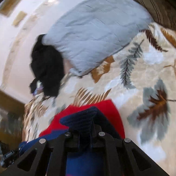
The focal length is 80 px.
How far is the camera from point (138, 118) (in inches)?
6.69

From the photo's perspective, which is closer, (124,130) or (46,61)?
(124,130)

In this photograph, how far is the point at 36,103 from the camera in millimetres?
561

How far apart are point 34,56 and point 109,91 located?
2.237 ft

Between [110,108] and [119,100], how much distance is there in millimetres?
37

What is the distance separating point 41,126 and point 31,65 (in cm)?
57.6

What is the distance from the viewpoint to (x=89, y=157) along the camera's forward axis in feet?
0.334

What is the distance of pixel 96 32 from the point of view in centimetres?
29.8

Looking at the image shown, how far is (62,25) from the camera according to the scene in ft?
1.066

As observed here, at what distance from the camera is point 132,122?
0.570ft

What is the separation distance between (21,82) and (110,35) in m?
1.181

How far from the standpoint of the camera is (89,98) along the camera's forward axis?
30.6 cm

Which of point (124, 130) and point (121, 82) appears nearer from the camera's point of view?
point (124, 130)

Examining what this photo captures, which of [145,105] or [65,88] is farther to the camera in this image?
[65,88]

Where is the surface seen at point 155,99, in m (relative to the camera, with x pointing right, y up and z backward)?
(0.174, -0.026, -0.162)

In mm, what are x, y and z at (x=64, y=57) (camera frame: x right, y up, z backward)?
(-115, 155, -378)

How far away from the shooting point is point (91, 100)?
0.971ft
